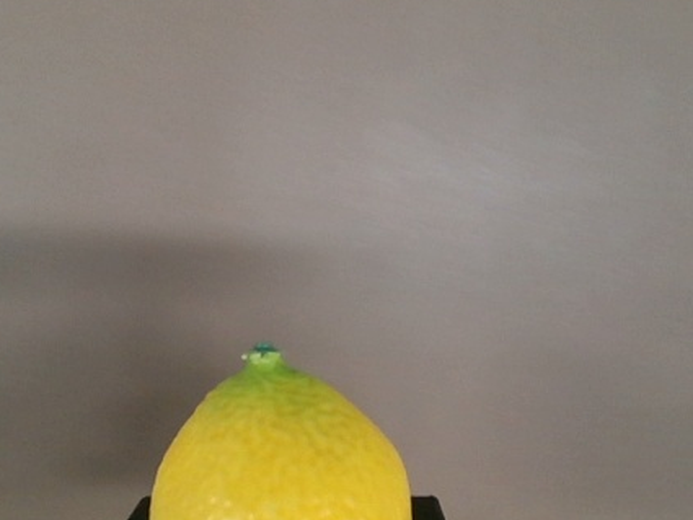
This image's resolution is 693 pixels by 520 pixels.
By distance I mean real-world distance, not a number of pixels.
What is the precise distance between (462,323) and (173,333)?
148 mm

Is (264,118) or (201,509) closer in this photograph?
(201,509)

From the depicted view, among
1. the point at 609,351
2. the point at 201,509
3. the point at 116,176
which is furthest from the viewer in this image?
the point at 609,351

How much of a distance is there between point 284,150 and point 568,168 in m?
0.143

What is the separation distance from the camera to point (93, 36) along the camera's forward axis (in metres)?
0.304

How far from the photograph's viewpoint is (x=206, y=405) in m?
0.153

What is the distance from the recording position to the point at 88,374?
31.7cm

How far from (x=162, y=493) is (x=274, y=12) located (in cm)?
24.2

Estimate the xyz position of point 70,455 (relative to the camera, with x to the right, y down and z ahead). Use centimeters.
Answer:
(-14.4, 10.2, 32.0)

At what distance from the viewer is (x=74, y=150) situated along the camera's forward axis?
1.011 feet

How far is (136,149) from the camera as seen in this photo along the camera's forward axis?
0.310 metres

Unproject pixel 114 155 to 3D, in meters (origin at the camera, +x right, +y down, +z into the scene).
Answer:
(-0.114, -0.051, 0.309)

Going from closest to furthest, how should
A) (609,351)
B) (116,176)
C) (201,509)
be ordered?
(201,509) < (116,176) < (609,351)

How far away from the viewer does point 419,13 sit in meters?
0.312

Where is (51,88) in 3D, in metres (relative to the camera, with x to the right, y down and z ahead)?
(-0.143, -0.083, 0.305)

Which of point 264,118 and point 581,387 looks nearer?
point 264,118

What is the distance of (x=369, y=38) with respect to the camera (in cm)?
31.2

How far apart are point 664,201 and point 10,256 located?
0.332 m

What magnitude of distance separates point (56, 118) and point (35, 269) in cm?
7.6

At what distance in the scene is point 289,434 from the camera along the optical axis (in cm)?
13.7

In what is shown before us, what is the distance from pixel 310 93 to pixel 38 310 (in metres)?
0.175

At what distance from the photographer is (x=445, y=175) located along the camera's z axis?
31.9 centimetres

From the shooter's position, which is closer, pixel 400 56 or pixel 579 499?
pixel 400 56
